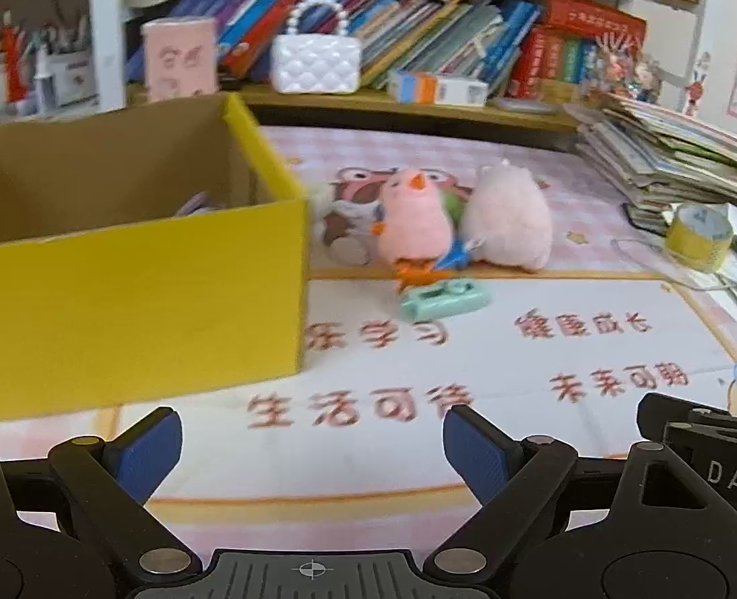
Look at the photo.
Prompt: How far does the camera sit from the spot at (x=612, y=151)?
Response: 63.5 centimetres

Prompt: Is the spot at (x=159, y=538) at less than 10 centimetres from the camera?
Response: yes

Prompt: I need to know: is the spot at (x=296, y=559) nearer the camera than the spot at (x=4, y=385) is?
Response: yes

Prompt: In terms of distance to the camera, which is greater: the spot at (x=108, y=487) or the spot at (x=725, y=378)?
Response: the spot at (x=725, y=378)

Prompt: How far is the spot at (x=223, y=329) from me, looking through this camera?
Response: 25.4 centimetres

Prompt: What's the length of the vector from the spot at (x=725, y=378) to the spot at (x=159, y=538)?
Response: 44.0 centimetres

